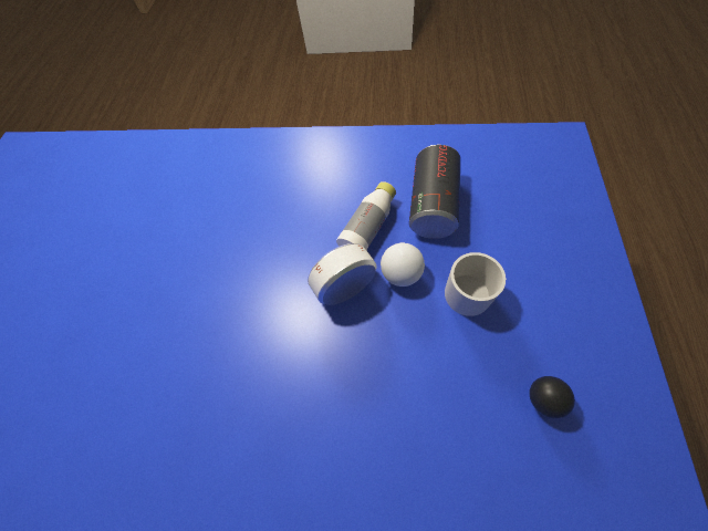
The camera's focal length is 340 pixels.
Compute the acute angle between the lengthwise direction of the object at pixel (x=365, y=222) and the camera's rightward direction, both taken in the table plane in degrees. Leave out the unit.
60
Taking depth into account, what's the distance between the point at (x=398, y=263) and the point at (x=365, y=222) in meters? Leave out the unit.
0.082
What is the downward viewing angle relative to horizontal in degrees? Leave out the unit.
63
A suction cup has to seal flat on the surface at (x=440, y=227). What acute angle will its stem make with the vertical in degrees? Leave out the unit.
90
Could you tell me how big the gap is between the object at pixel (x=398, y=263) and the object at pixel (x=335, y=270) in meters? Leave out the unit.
0.007
